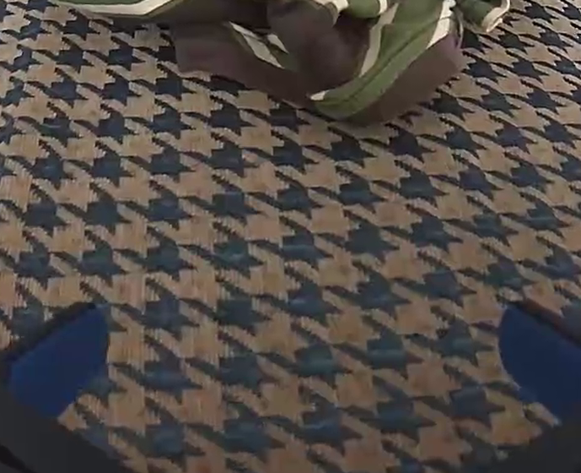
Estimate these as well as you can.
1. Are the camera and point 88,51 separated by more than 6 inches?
yes
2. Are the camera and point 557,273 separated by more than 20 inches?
no
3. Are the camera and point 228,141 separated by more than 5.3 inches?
yes
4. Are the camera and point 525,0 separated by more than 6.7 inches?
yes
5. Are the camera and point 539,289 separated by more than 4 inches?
yes
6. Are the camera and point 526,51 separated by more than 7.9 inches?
yes
